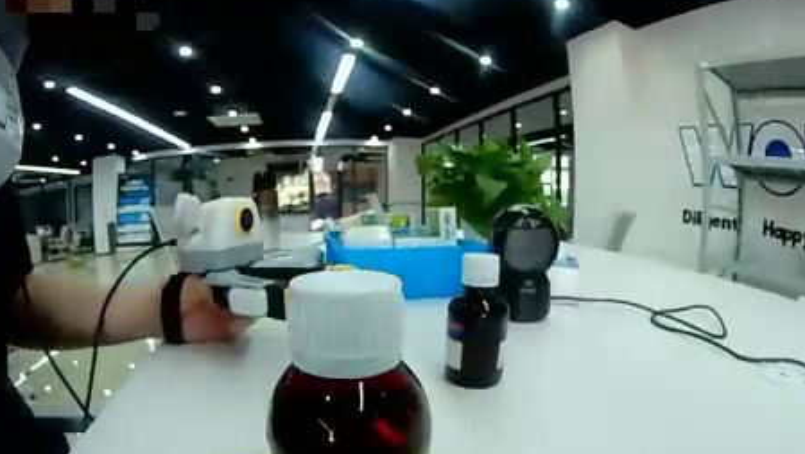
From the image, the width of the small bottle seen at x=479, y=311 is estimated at 4.3 centimeters.
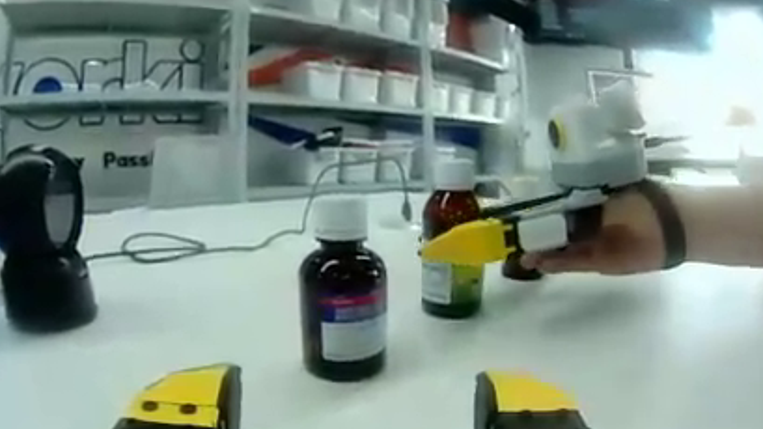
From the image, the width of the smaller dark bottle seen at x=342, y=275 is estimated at 4.7 centimeters.
